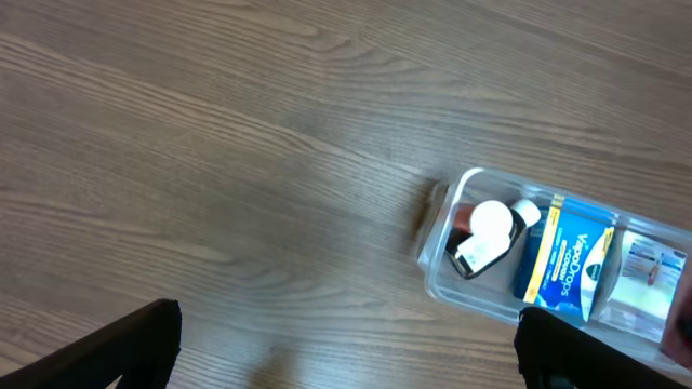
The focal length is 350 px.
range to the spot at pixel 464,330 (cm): 43.2
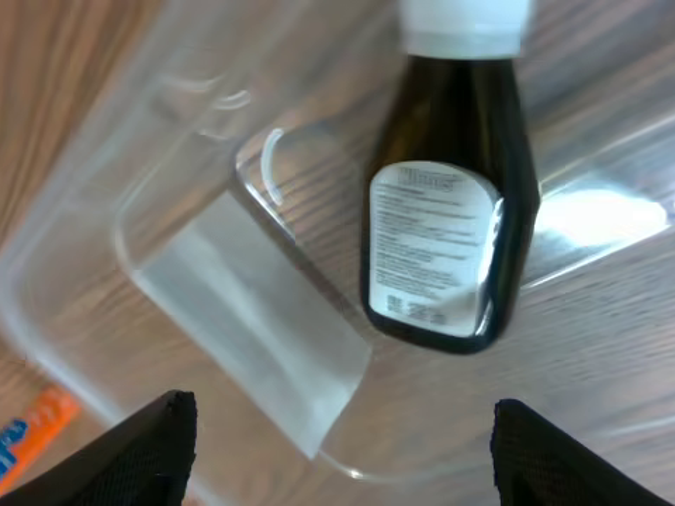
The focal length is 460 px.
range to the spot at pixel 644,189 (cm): 14.4
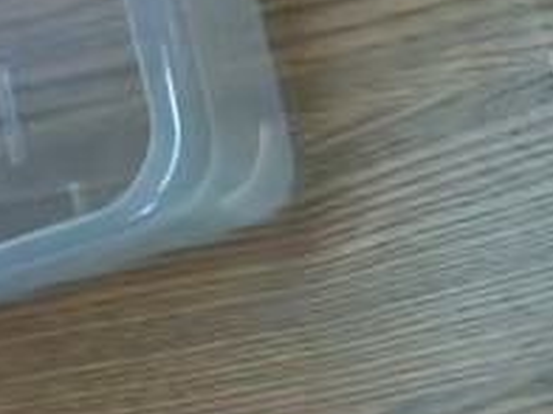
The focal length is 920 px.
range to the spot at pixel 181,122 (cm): 21.4
